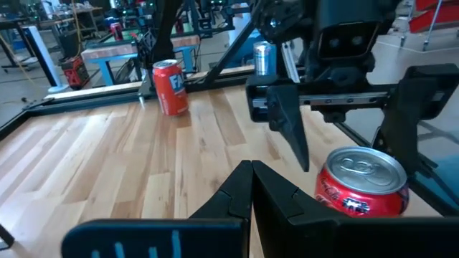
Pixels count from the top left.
Query: Where, left or right, would the red cola can at (361,182) be in a top-bottom flipped copy of the picture? Format: JSON
Result: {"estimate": "right"}
Query: For someone opposite the camera, to bring the canned beverage at (168,74) closer to the red cola can at (361,182), should I say move it to your left or right? Format: JSON
Result: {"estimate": "left"}
